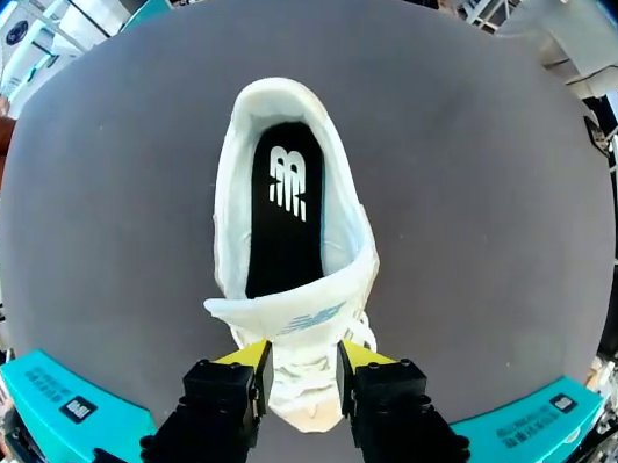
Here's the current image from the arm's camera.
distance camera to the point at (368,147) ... 0.233 m.
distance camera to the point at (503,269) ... 0.228 m.
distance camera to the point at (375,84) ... 0.236 m.
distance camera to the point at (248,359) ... 0.090 m.
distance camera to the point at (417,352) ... 0.226 m.
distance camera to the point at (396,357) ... 0.226 m.
